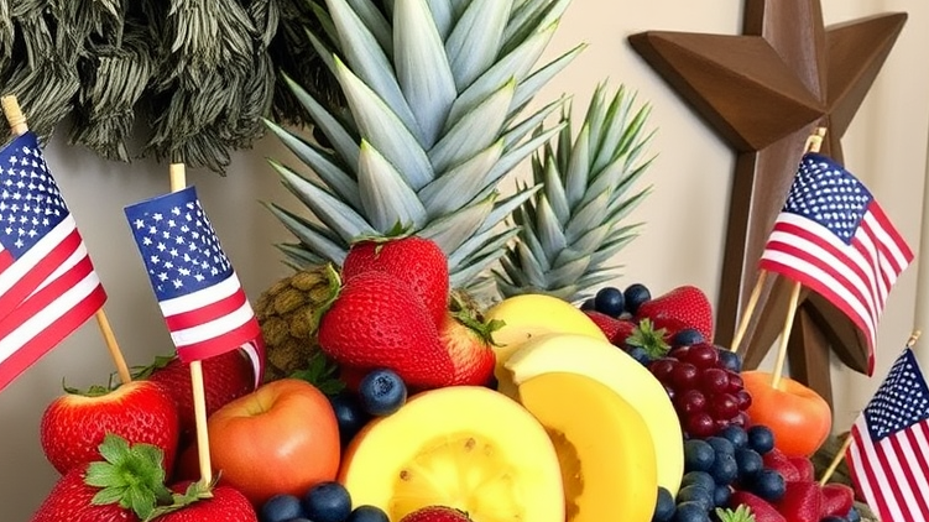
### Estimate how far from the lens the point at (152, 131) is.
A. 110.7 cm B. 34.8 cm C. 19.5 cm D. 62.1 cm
A. 110.7 cm

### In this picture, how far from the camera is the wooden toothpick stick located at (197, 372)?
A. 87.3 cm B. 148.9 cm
A. 87.3 cm

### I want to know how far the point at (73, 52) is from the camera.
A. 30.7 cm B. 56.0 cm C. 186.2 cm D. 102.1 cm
D. 102.1 cm

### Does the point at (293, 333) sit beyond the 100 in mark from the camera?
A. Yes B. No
B. No

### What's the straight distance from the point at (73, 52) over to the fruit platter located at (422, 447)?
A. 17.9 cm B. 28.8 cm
B. 28.8 cm

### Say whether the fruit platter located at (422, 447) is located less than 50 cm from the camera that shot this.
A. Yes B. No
B. No

